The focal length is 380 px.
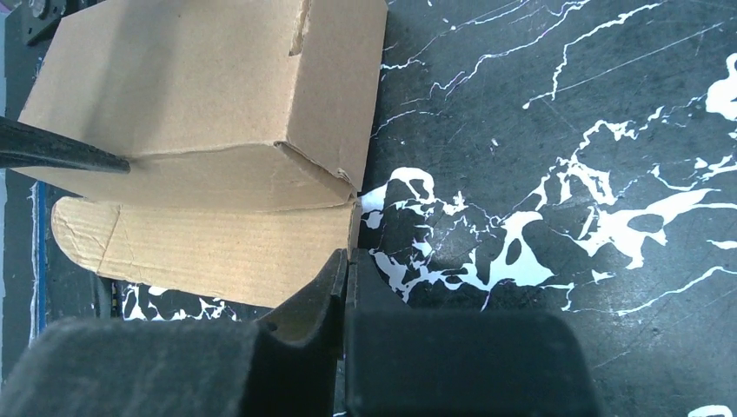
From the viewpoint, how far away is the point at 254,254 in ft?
0.601

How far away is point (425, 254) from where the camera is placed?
156 mm

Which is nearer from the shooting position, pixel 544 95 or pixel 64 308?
pixel 544 95

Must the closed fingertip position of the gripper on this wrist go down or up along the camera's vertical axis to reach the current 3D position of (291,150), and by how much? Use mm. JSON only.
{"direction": "up", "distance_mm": 37}

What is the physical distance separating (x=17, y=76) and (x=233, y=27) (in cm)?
34.1

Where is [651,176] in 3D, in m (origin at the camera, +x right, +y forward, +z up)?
(0.094, 0.124, 0.012)

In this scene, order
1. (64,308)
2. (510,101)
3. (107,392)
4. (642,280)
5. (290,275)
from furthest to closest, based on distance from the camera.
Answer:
(64,308) > (290,275) > (510,101) > (642,280) > (107,392)

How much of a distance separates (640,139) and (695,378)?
77mm

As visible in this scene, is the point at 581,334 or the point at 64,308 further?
the point at 64,308

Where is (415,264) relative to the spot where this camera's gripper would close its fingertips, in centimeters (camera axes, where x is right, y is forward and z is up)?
(2.7, 0.8, -0.4)

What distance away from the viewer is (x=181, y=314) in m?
0.216

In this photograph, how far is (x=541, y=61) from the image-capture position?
0.469 feet

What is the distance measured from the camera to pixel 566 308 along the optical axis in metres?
0.131

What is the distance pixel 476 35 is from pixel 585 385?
155 millimetres

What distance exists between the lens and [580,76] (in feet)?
0.449

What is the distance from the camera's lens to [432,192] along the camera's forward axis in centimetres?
15.7

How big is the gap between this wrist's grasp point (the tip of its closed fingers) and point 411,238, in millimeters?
28

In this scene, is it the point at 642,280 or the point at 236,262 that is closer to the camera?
the point at 642,280

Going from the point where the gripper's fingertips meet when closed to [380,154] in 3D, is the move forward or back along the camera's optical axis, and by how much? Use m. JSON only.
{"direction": "forward", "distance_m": 0.020}

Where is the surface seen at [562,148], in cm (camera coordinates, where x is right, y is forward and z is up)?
(7.1, 13.7, 2.3)

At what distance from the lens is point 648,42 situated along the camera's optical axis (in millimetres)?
128

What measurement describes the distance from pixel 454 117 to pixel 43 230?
1.078ft

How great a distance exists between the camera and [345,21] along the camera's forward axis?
5.64 inches

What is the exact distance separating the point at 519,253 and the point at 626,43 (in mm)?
83

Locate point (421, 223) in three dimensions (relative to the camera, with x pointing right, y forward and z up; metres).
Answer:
(0.022, 0.158, -0.005)

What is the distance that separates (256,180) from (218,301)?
0.307 feet

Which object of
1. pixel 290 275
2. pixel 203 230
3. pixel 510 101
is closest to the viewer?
pixel 510 101
